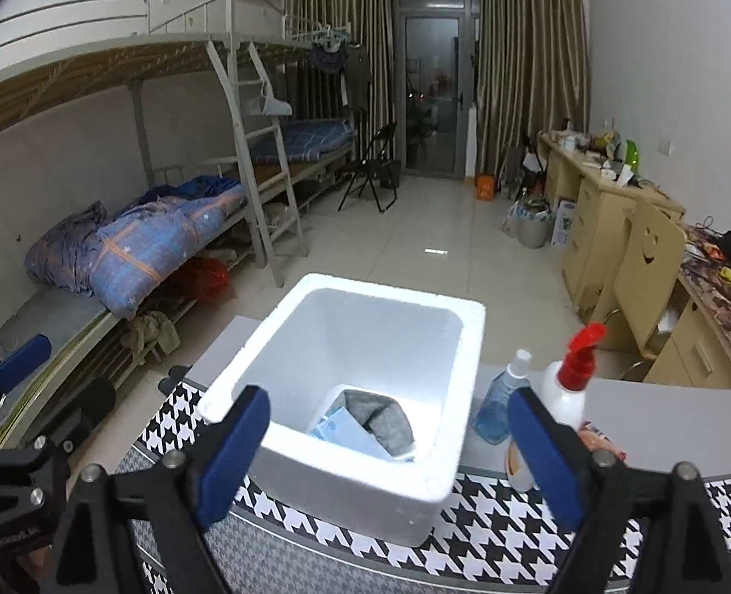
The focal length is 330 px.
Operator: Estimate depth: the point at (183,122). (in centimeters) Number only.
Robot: 217
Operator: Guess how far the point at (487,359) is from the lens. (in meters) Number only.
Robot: 1.42
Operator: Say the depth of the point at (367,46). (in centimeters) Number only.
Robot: 279
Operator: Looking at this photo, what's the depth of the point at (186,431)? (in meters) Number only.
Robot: 0.35
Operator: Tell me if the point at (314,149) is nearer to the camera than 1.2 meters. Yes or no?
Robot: no
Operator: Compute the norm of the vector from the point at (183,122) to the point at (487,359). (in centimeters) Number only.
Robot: 279
